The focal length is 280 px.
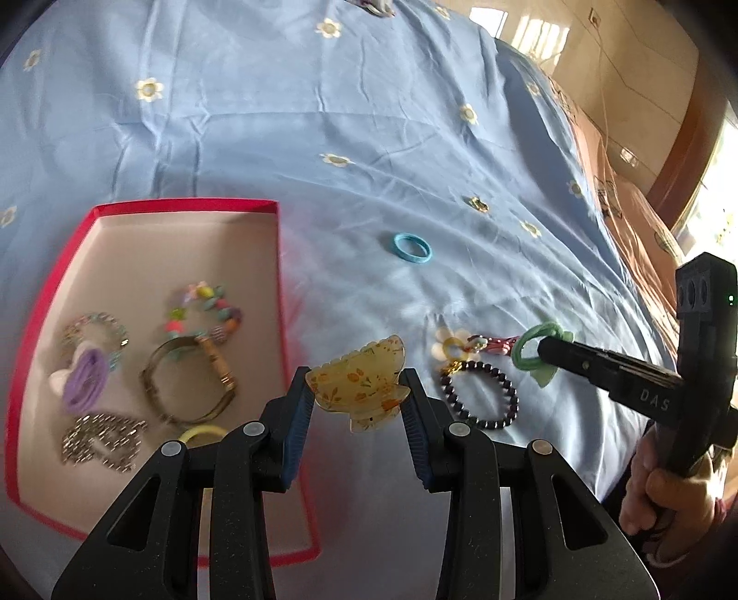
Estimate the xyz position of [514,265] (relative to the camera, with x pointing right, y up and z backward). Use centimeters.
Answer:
(18.8, 4.6, -29.9)

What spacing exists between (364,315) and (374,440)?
3.82 inches

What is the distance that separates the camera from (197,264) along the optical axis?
0.705 ft

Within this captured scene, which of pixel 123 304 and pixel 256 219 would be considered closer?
pixel 123 304

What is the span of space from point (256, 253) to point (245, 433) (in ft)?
0.625

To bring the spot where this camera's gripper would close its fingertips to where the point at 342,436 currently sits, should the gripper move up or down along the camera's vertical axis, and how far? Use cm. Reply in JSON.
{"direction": "down", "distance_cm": 4.4}

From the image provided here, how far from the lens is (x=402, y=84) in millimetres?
408

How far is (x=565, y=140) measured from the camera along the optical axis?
1.591ft

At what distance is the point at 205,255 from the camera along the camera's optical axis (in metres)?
0.223

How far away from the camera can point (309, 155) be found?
14.12 inches

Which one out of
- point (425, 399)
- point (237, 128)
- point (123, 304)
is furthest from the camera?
point (237, 128)

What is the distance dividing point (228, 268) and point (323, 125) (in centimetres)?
30.7

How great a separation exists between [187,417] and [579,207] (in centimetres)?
76.5

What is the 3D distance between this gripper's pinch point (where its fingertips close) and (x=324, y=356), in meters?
0.064

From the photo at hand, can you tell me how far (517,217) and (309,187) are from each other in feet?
1.161

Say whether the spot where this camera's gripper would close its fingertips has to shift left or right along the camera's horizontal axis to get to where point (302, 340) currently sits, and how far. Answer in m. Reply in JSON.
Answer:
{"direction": "left", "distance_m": 0.037}

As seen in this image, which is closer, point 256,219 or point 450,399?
point 450,399

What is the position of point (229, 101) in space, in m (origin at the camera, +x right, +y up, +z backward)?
(-0.192, 0.308, -0.321)

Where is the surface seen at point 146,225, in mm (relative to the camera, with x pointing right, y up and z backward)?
(-209, 78, -220)

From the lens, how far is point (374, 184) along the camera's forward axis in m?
0.341

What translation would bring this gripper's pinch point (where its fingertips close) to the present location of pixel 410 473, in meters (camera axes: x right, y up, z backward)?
(0.033, -0.066, -0.015)

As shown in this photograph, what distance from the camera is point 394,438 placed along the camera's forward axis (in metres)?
0.160

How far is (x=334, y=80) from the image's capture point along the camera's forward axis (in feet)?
1.220

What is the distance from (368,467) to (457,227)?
28.6 centimetres

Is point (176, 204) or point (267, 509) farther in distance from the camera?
point (176, 204)

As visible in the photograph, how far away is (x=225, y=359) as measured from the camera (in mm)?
172

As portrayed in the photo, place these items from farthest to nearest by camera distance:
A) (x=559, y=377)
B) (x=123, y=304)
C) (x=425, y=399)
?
(x=559, y=377), (x=123, y=304), (x=425, y=399)
